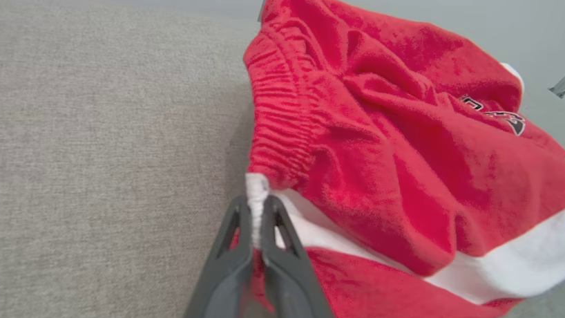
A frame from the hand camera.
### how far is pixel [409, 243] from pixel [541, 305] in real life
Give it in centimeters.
13.6 cm

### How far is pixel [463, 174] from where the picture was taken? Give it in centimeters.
17.1 cm

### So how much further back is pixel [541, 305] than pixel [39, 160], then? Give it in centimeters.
4.9 cm

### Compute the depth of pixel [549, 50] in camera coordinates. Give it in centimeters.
96.4 cm

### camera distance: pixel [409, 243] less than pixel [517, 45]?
Yes

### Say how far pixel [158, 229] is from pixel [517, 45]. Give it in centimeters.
107.3 cm

